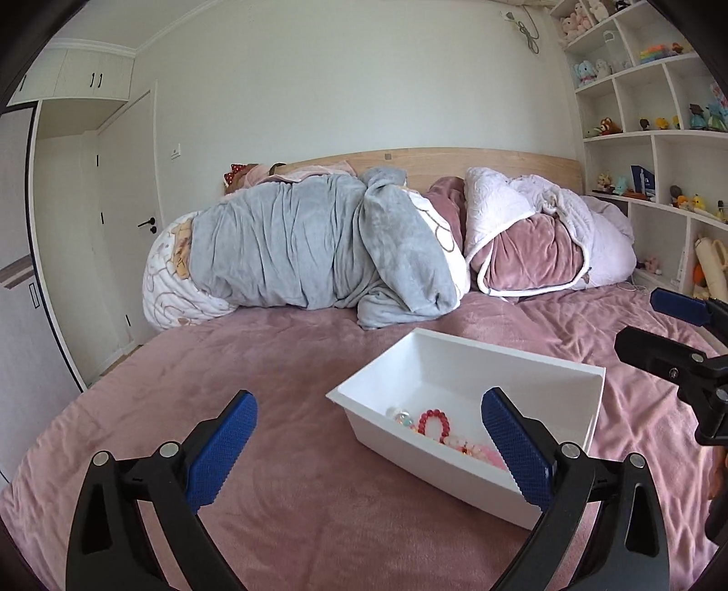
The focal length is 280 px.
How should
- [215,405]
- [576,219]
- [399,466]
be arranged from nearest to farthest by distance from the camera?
[399,466] < [215,405] < [576,219]

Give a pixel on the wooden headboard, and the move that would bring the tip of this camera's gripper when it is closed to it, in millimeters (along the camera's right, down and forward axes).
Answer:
(501, 162), offset (633, -751, 936)

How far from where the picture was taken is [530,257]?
712 millimetres

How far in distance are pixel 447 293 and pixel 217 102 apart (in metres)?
1.651

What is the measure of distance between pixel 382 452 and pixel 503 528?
180mm

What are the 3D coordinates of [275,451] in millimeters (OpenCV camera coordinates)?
(-133, 202, 360)

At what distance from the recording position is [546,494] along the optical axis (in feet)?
0.177

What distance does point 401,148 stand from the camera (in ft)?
3.738

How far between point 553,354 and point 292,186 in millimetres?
878

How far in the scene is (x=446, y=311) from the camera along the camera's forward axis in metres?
0.648

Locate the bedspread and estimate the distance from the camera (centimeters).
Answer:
[228, 359], 61.4 centimeters

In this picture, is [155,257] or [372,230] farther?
[155,257]

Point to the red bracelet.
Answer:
(433, 421)

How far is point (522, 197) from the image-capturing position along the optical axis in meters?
0.737

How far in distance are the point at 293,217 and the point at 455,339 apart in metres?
0.621

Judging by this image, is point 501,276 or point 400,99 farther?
point 400,99

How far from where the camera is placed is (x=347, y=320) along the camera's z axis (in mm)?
754

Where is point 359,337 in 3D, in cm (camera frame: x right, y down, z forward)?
(-1.8, 5.4, 65.6)

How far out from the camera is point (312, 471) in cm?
32.0

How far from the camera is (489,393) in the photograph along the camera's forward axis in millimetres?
105
